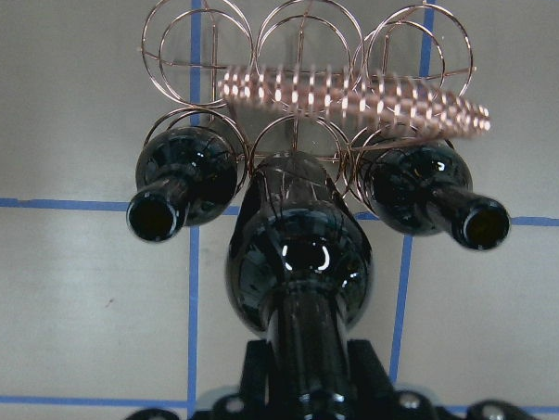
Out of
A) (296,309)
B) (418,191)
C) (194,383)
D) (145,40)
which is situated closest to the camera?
(296,309)

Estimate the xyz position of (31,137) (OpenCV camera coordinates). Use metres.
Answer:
(-0.261, -0.076, 0.447)

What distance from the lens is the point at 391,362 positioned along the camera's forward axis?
510 mm

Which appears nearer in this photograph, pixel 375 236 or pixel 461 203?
pixel 461 203

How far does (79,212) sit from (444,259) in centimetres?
40.8

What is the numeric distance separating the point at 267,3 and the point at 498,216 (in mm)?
323

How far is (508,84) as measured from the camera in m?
0.450

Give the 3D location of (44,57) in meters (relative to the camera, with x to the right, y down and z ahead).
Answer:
(-0.239, -0.156, 0.432)

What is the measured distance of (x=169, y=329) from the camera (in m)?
0.494

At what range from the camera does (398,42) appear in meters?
0.439

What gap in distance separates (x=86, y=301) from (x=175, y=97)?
0.250m

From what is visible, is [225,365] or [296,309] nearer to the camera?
[296,309]

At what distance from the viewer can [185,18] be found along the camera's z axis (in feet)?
1.406

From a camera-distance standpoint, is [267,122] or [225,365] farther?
[225,365]

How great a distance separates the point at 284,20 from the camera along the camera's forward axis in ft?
1.406

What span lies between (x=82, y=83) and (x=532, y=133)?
48.0 cm

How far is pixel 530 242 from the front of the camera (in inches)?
19.11

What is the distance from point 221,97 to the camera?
440mm

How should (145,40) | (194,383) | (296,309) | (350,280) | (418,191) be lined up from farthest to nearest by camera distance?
(194,383), (145,40), (418,191), (350,280), (296,309)

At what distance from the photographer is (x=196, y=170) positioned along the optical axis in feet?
0.888

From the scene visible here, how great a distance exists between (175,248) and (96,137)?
14.3 cm

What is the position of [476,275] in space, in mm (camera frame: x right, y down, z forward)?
(225, 75, 491)

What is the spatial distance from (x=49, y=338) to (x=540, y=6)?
2.115 feet
